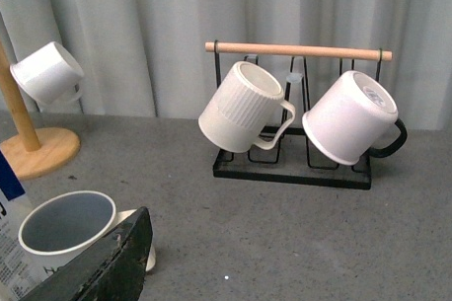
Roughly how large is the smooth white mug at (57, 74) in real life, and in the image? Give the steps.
Real span ≈ 7.9 cm
Endpoints: (26, 92), (77, 63)
Span in the image = √((77 - 26)² + (92 - 63)²) = 59 px
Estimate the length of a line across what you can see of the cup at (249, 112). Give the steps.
Real span ≈ 11.5 cm
Endpoints: (225, 149), (273, 77)
Span in the image = √((273 - 225)² + (149 - 77)²) = 87 px
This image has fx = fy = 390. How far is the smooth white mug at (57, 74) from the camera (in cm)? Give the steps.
Depth = focal length · real span / span in the image = 390 · 7.9 / 59 = 52.2 cm
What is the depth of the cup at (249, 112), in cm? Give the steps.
Depth = focal length · real span / span in the image = 390 · 11.5 / 87 = 51.6 cm
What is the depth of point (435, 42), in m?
0.63
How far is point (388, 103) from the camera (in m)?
0.48
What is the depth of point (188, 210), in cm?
50.7
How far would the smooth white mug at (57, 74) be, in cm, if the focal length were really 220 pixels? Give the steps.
Depth = focal length · real span / span in the image = 220 · 7.9 / 59 = 29.5 cm
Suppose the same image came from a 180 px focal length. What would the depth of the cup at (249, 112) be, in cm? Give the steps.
Depth = focal length · real span / span in the image = 180 · 11.5 / 87 = 23.8 cm
